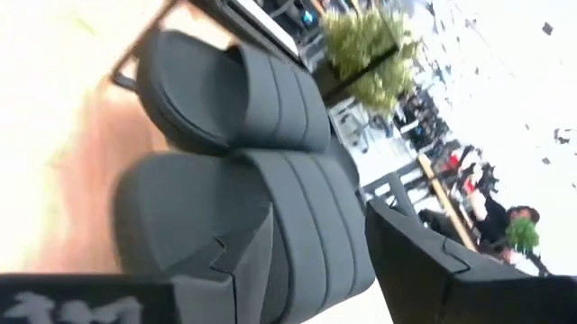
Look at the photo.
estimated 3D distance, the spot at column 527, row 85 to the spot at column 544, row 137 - 1.9 ft
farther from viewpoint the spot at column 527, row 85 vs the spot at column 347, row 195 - the spot at column 527, row 85
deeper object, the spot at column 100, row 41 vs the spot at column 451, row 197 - the spot at column 451, row 197
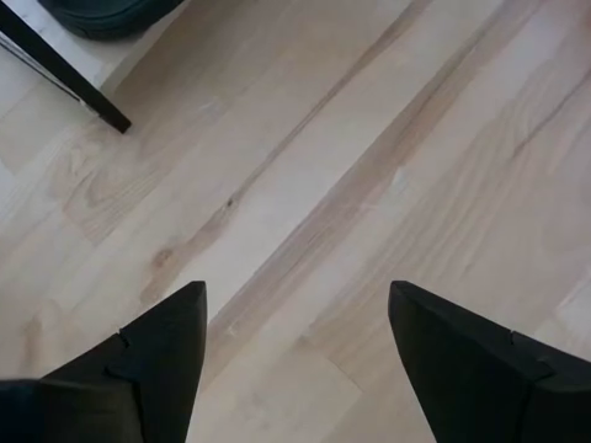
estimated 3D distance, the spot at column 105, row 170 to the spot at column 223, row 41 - 0.4 ft
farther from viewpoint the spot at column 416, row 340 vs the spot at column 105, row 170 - the spot at column 105, row 170
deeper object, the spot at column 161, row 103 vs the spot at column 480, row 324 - the spot at column 161, row 103
